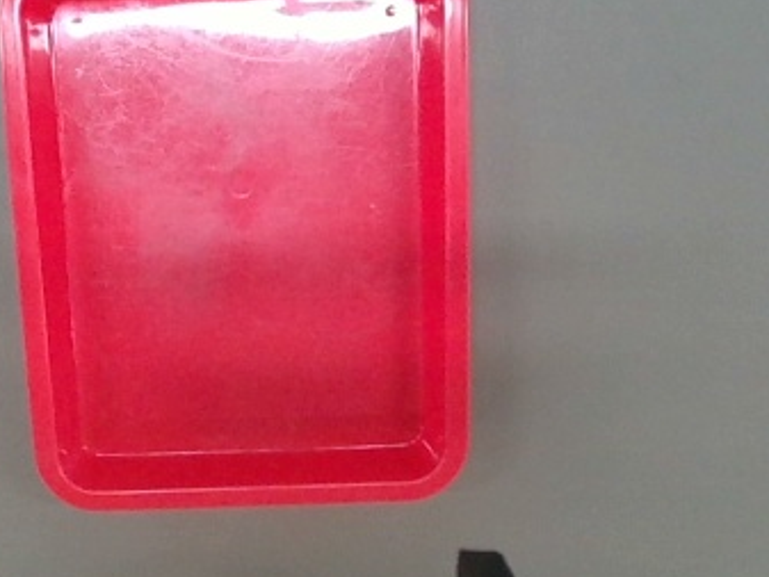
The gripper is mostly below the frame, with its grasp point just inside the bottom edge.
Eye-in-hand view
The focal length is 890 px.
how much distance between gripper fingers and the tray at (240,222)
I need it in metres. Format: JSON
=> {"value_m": 0.385}
